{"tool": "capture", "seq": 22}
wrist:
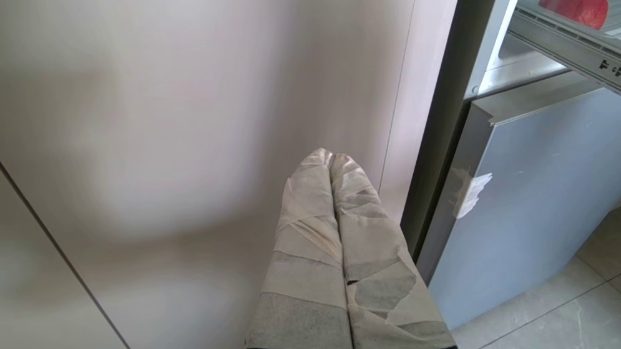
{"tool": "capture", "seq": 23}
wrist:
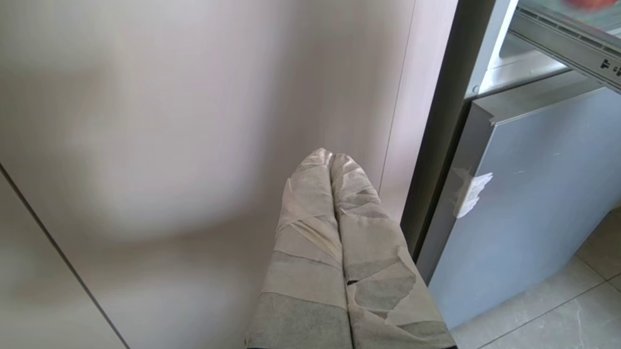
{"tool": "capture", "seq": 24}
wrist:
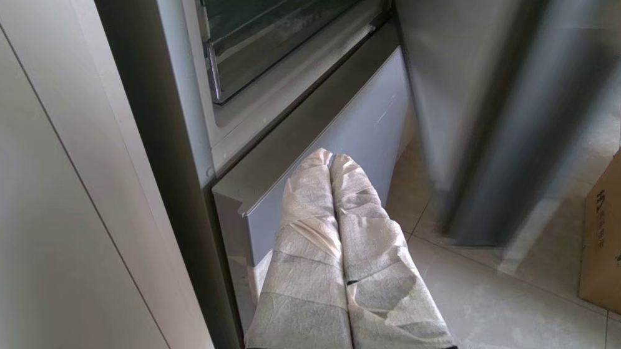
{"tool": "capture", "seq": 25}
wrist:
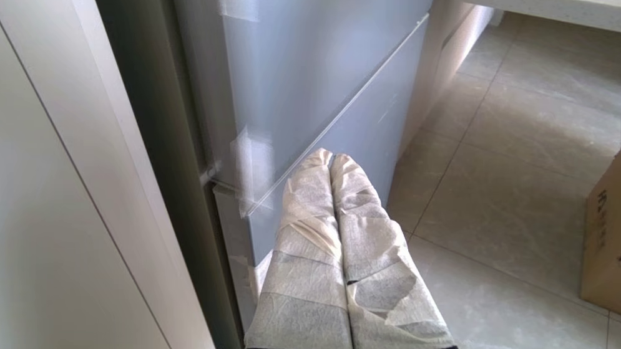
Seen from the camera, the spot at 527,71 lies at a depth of 233.9 centimeters.
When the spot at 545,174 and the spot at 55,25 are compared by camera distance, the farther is the spot at 545,174.
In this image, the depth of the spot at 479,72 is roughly 230.7 centimeters.
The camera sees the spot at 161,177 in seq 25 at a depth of 45.5 centimeters.
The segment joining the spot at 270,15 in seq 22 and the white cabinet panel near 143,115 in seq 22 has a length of 16.0 centimeters.
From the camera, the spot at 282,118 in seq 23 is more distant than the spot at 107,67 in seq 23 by 13.2 centimeters.
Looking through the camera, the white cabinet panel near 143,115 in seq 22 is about 40.4 centimeters away.
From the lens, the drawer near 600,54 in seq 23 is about 49.4 centimeters away.
